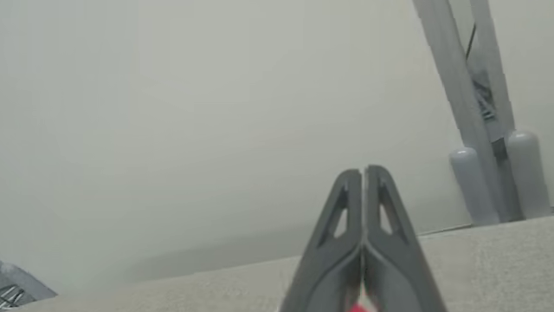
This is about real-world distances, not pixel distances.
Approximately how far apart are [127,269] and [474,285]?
2.544 ft

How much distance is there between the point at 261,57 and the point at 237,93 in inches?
2.56

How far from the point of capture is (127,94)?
0.601 metres

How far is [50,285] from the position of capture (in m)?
1.025

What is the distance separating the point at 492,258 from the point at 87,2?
50.1 centimetres

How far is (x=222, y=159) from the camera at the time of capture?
0.641 m

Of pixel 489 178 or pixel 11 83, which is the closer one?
pixel 489 178

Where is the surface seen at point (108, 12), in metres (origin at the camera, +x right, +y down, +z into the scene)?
(-0.189, -0.164, 0.526)

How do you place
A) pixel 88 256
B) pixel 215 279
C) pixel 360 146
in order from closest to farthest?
pixel 215 279
pixel 360 146
pixel 88 256

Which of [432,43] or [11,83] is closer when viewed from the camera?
[432,43]

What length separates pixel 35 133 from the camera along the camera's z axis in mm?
694

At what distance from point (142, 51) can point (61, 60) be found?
0.370 ft

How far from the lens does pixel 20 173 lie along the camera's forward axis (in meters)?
0.767

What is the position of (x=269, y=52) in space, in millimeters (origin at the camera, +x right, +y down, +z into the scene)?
(-8, -121, 507)

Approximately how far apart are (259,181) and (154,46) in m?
0.235

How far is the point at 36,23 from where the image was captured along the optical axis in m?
0.562

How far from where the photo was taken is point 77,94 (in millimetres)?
622

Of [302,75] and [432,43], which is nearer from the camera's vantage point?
[432,43]

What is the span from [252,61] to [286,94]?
0.187ft

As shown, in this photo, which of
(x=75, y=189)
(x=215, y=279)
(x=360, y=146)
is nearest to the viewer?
(x=215, y=279)

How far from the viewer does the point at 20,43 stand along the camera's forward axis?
0.588m

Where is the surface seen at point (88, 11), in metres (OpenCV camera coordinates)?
(-0.212, -0.166, 0.532)

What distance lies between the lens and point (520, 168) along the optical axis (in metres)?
0.497
